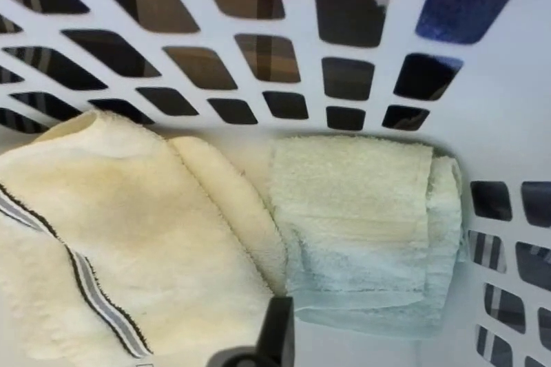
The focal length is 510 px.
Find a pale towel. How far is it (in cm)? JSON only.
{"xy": [351, 219], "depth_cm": 32.8}
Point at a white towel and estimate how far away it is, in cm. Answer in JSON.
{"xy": [148, 253], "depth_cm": 31.0}
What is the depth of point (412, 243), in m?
0.329
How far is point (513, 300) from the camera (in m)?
0.284
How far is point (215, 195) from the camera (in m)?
0.322
